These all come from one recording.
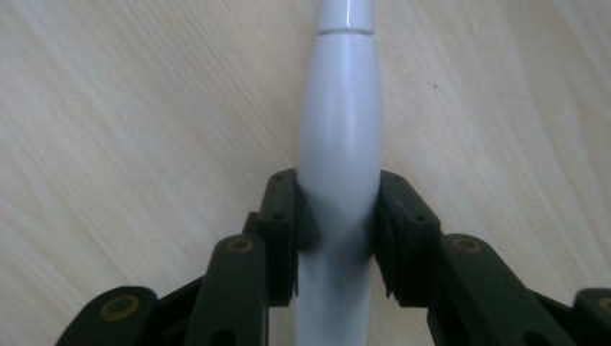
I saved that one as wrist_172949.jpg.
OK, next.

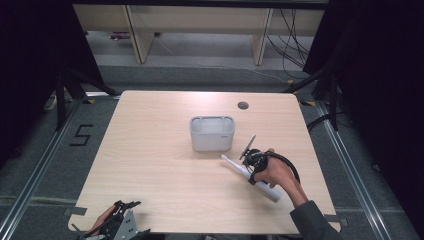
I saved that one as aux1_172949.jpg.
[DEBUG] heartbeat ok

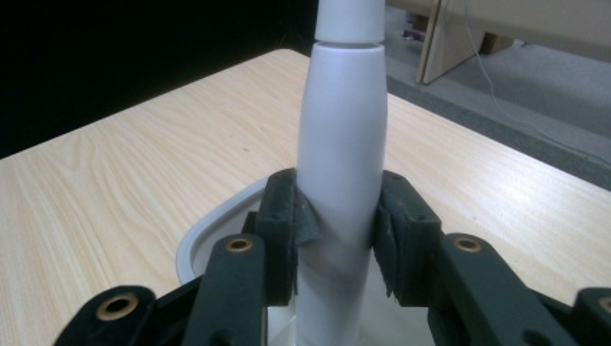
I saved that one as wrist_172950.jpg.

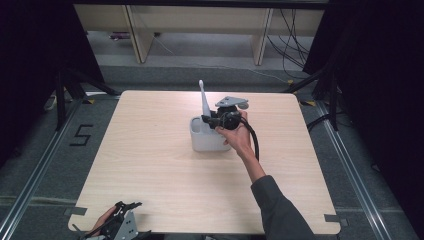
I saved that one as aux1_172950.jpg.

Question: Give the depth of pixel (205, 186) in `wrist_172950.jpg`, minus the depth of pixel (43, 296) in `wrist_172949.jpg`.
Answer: 6.7 in.

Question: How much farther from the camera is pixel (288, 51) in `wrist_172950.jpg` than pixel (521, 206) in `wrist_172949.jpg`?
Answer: 15.5 in.

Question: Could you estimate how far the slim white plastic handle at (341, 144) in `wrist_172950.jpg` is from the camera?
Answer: 3.2 in.

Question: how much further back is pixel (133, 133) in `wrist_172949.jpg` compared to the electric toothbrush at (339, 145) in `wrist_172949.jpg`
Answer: 1.5 in.

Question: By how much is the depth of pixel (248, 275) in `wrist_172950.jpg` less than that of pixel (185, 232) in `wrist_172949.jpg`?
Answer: 2.7 in.

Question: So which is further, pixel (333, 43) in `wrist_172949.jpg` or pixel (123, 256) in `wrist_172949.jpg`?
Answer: Pixel (123, 256) in `wrist_172949.jpg`.

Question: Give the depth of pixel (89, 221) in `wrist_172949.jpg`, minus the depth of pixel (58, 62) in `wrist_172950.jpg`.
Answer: -17.2 in.

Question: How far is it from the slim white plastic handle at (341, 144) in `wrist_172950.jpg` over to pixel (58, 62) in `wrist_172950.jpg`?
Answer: 27.3 in.

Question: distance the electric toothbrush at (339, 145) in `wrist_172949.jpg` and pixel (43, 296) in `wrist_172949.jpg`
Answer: 5.8 in.

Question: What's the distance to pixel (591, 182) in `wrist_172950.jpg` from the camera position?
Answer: 47.8 in.

